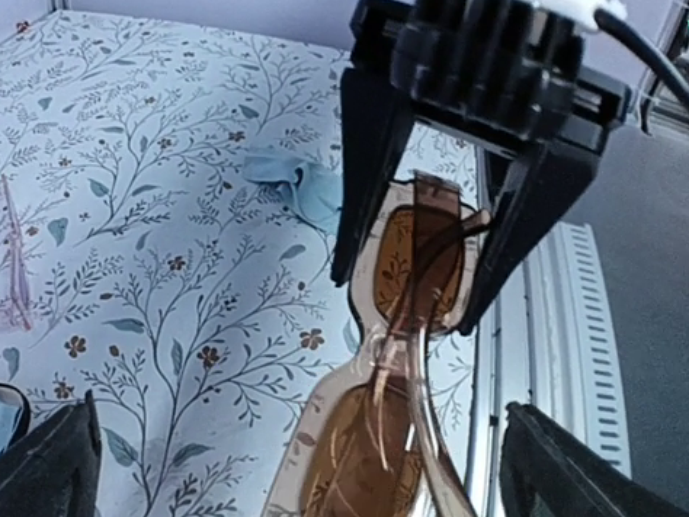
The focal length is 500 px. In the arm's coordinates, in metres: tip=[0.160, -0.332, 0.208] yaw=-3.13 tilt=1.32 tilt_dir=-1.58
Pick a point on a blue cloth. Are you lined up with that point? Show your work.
Blue cloth: pixel (308, 188)
Where the gripper would land if it went straight down: (285, 486)
Error right in the picture ≈ 0.027 m
Error up in the picture ≈ 0.312 m
Picture right, in the arm's axes = (cos(yaw), sin(yaw)) = (cos(-3.13), sin(-3.13)) = (-1.000, -0.012)
Picture up, in the arm's axes = (-sin(yaw), cos(yaw)) = (0.012, -1.000)
Move = error right × picture right + error up × picture up = 0.027 × (-1.000, -0.012) + 0.312 × (0.012, -1.000) = (-0.023, -0.312) m
Target = tip + move = (0.160, -0.332) + (-0.023, -0.312) = (0.137, -0.644) m
Distance to move = √((-0.023)² + (-0.312)²) = 0.313 m
Lined up (within 0.02 m)? 0.313 ≥ 0.02, so no
